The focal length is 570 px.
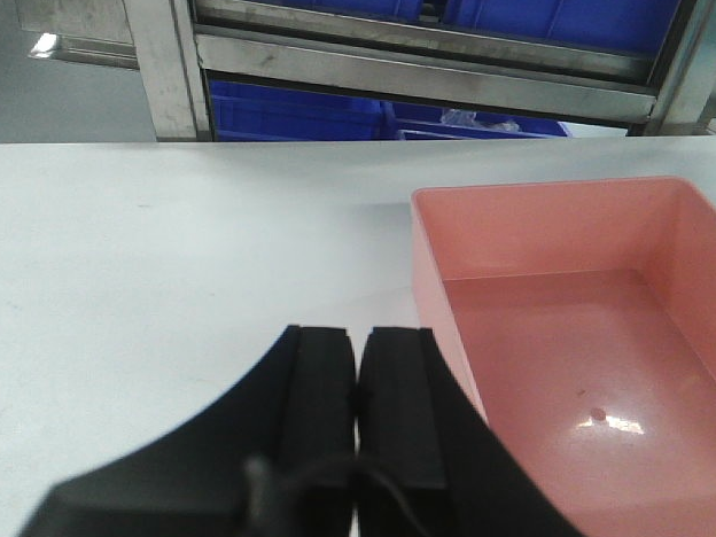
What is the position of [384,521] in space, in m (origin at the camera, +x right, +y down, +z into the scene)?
(0.003, 0.031, 0.072)

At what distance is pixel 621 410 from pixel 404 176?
30.6 centimetres

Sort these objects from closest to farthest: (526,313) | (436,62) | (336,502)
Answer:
(336,502) → (526,313) → (436,62)

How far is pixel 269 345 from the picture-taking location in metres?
0.45

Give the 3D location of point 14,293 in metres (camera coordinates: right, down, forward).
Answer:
(-0.268, 0.019, 0.442)

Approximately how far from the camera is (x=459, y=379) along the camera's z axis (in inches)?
13.41

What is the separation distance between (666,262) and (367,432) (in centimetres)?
46.6

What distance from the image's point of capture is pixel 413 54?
1.981ft

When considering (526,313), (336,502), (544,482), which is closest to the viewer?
(336,502)

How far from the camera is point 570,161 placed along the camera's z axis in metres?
0.64

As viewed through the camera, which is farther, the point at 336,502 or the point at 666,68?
the point at 666,68

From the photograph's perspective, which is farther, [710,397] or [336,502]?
[710,397]

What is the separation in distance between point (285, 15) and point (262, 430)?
556 mm

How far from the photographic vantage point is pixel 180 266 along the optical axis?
474mm

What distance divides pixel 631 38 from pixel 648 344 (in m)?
0.40

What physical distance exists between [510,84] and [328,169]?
225 millimetres

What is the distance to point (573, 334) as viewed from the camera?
0.45 meters

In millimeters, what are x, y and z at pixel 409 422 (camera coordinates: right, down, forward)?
(7, 22, 84)

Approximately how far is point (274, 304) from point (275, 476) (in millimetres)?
388

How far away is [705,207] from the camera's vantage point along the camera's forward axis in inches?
16.92

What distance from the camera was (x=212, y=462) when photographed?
67mm

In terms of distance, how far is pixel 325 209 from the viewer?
0.55m

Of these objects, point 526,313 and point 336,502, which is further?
point 526,313
